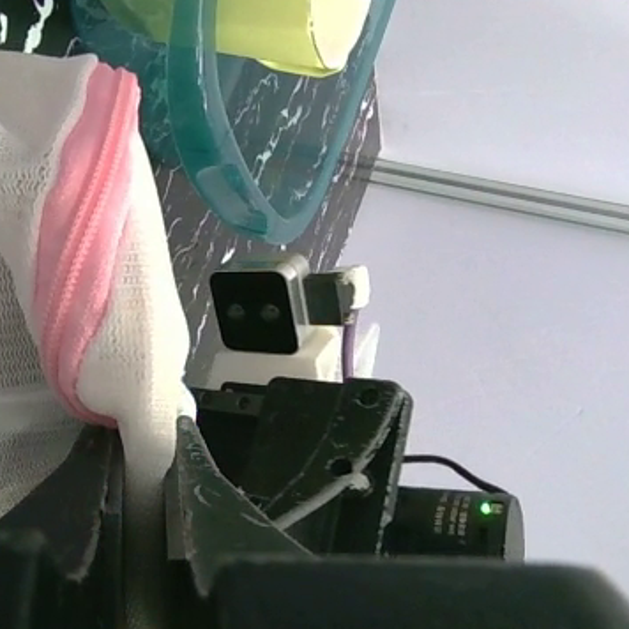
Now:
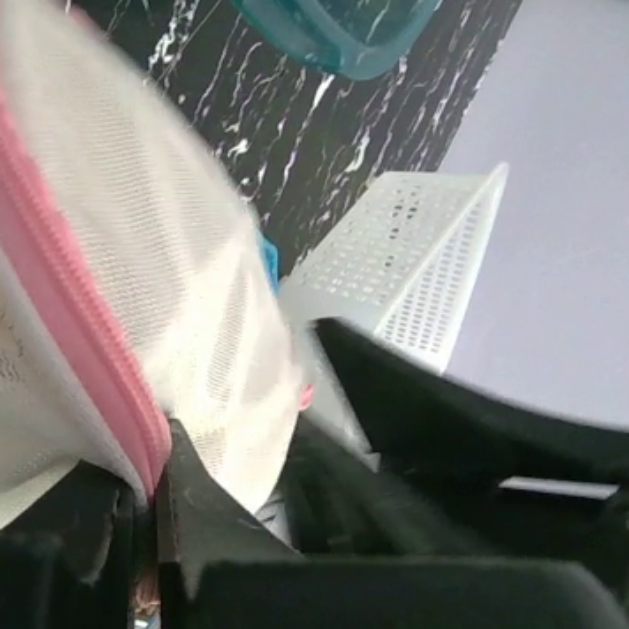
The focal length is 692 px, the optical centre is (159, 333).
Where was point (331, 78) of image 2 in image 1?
[232, 251]
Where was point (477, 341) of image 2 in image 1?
hidden
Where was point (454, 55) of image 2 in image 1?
[319, 238]
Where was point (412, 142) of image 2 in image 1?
hidden
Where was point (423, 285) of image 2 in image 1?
hidden
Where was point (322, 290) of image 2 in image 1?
hidden
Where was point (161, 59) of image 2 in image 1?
hidden
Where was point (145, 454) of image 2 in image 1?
moved
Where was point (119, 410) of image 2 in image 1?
moved
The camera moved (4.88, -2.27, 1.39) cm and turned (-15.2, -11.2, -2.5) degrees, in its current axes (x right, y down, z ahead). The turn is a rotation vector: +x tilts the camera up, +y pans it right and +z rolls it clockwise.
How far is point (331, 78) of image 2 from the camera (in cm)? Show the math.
Same point in image 1: (232, 251)
Lens distortion: small
Corrected for the turn = (232, 251) rotated by (15.2, 11.2, 2.5) degrees = (393, 52)
Disparity in x = 393 − 331 = 62 px
Pixels from centre = 393 − 159 = 234 px
Depth = (focal length × move right − pixels from centre × move ahead) / disparity = (692 × 4.88 − 234 × 1.39) / 62 = (3376.96 − 325.26) / 62 = 3051.7 / 62 = 49.2 cm
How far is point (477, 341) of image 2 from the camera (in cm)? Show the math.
Same point in image 1: hidden, so can't triangulate
Estimated depth ≈ 83.3 cm
